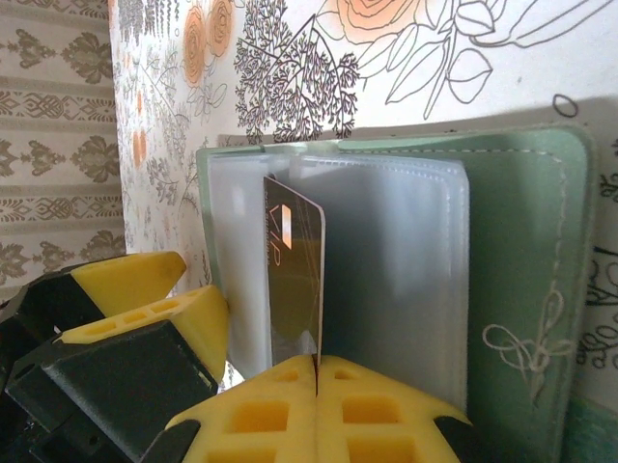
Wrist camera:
Query: The open sage-green soft card holder at <526, 241> vs the thin dark rectangular card at <294, 280>: is the first one farther from the camera? Write 1 for yes and 0 for no.
Result: 0
Query: Under 90 centimetres from the camera, the spot at <48, 68>? Write 1 for yes and 0 for no.
Result: 1
Query: How long would a straight line from the open sage-green soft card holder at <526, 241> to the thin dark rectangular card at <294, 280> be? Answer in a sentence.
Result: That's roughly 6.2 centimetres.
Query: How far do you reckon the spot at <466, 319> is from the spot at <383, 60>? Tell me briefly.
Result: About 6.1 centimetres, straight-line.
Query: Has the spot at <91, 337> got more than 30 centimetres of space between it and the camera? Write 1 for yes and 0 for no.
Result: 0
Query: Quick one: depth of the spot at <466, 319>? Tell me briefly.
Result: Roughly 6.9 centimetres from the viewpoint.
Query: Could you estimate how far the spot at <383, 60> is from the camera? Tell me briefly.
Result: Approximately 8.8 centimetres.
